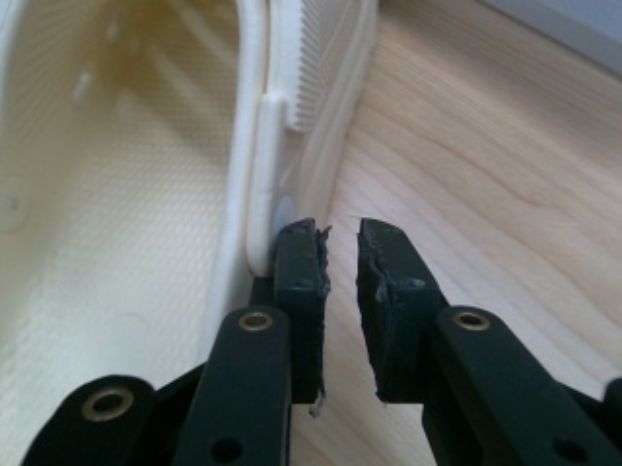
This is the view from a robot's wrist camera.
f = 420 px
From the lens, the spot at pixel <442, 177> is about 16.2 cm away.
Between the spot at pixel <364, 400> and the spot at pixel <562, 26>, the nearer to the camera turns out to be the spot at pixel <364, 400>.
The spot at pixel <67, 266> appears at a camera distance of 16.2 cm.
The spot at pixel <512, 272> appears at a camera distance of 14.6 cm.
